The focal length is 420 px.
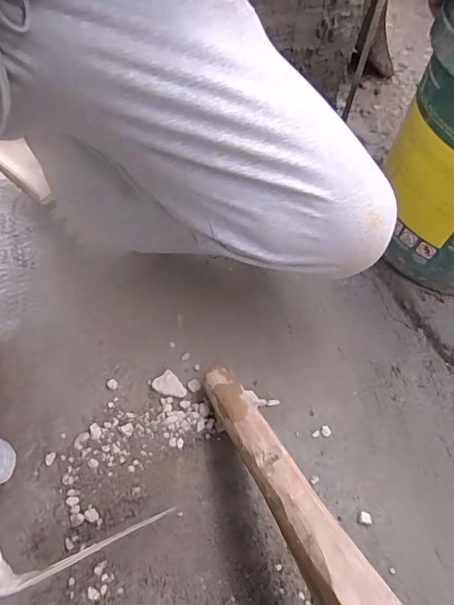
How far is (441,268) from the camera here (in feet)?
1.939

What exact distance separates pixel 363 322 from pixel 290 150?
1.079ft

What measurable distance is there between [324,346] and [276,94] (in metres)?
0.341

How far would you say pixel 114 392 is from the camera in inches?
20.85

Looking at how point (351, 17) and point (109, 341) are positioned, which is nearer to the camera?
point (109, 341)

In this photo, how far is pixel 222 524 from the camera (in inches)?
18.43

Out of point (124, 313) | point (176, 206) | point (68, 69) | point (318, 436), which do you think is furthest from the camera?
point (124, 313)

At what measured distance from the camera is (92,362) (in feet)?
1.825

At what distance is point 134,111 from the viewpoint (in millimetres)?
358

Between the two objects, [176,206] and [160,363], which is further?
[160,363]

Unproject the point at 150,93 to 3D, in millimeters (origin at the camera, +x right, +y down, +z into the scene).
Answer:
(-63, -172, 347)

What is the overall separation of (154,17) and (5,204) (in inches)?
17.58

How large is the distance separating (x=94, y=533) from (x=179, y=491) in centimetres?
9.7

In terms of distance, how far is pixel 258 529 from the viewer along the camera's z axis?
1.539ft

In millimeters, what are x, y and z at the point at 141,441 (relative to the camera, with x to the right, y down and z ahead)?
(-99, 162, 489)

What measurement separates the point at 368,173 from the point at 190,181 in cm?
18.0

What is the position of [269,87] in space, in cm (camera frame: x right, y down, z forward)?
(3.9, -20.0, 39.2)

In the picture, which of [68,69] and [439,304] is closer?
[68,69]

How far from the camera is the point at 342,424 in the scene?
1.784 ft

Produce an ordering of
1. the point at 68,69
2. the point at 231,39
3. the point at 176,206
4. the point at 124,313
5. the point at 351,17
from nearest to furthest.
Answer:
1. the point at 68,69
2. the point at 231,39
3. the point at 176,206
4. the point at 124,313
5. the point at 351,17

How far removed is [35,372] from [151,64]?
1.319 feet

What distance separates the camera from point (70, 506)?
457 mm

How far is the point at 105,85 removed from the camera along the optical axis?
34.1 centimetres
